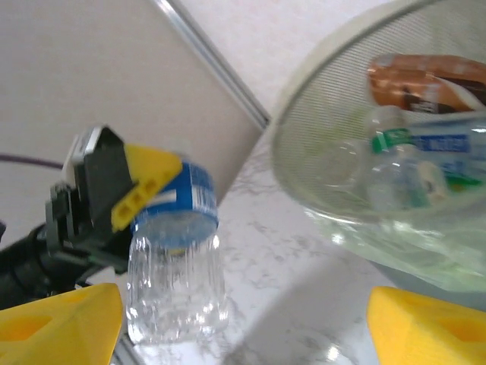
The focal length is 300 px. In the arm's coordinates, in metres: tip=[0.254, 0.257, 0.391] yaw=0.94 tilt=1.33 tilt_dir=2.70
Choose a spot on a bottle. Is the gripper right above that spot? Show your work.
Bottle: at (176, 303)
Spot straight below the gripper: below the picture
Gap right in the picture ~ -0.082 m
Gap up in the picture ~ 0.039 m
Picture right, in the arm's axes = (cos(yaw), sin(yaw)) = (cos(0.94), sin(0.94)) = (0.590, 0.808)
Picture up, in the arm's axes = (-sin(yaw), cos(yaw)) = (-0.808, 0.590)
Move = gap right * picture right + gap up * picture up = -0.082 * (0.590, 0.808) + 0.039 * (-0.808, 0.590) = (-0.080, -0.043) m
New position = tip + move = (0.254, 0.257) + (-0.080, -0.043) = (0.174, 0.214) m
Length of the move = sqrt((-0.080)**2 + (-0.043)**2) = 0.091 m
Lined up (within 0.02 m)? 0.091 >= 0.02, so no
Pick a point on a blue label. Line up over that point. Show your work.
Blue label: at (446, 142)
Spot straight below the gripper: below the picture
Gap right in the picture ~ 0.111 m
Gap up in the picture ~ 0.194 m
Picture right, in the arm's axes = (cos(yaw), sin(yaw)) = (cos(0.94), sin(0.94)) = (0.590, 0.808)
Picture up, in the arm's axes = (-sin(yaw), cos(yaw)) = (-0.808, 0.590)
Move = gap right * picture right + gap up * picture up = 0.111 * (0.590, 0.808) + 0.194 * (-0.808, 0.590) = (-0.091, 0.204) m
New position = tip + move = (0.254, 0.257) + (-0.091, 0.204) = (0.163, 0.461) m
Length of the move = sqrt((-0.091)**2 + 0.204**2) = 0.223 m
Lined up already (within 0.02 m)? 0.223 >= 0.02, so no
